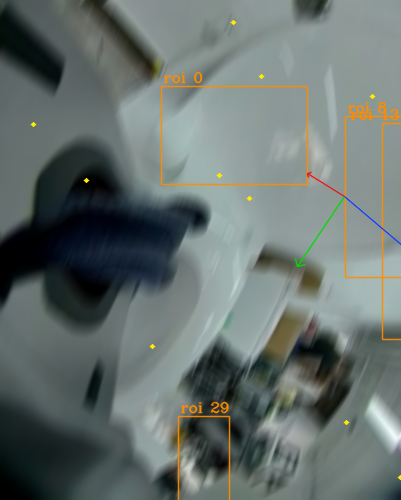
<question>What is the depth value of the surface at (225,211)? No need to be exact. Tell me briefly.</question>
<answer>Roughly 8 in from the viewpoint.</answer>
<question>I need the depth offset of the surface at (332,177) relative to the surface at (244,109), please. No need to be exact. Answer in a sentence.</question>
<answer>The surface at (332,177) is 1 in farther back.</answer>
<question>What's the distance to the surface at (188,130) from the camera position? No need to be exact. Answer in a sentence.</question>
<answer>It's about 5 in away.</answer>
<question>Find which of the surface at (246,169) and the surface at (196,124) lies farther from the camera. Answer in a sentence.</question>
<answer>The more distant is the surface at (246,169).</answer>
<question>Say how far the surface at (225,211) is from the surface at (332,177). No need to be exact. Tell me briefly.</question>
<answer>approx 6 in</answer>
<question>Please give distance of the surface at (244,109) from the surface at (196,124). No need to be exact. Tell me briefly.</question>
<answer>Roughly 2 in in a straight line.</answer>
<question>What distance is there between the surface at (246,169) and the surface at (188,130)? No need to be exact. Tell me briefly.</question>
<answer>About 3 in.</answer>
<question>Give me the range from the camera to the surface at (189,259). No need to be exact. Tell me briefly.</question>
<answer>Roughly 10 in.</answer>
